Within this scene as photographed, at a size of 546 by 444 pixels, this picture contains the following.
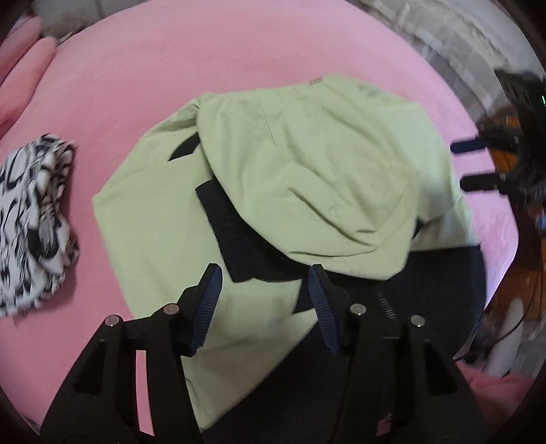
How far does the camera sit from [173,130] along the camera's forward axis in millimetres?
296

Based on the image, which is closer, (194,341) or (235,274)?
(194,341)

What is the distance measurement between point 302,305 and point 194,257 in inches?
5.44

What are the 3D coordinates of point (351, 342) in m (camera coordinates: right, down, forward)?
(0.031, 0.046, 0.065)

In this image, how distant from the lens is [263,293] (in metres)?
0.225

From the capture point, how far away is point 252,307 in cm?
22.2

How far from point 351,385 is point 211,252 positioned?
0.215 metres

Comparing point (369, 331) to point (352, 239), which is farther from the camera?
point (352, 239)

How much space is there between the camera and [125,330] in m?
0.062

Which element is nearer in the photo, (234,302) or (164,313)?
(164,313)

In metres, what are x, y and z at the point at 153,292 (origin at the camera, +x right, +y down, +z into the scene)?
(-0.140, 0.088, 0.219)

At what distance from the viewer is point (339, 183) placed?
9.08 inches

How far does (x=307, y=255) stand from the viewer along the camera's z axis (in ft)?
0.678

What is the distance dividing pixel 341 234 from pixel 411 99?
1.582 feet

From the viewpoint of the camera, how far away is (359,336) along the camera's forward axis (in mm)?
61

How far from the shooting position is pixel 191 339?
0.221ft

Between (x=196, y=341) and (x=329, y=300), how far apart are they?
0.193ft
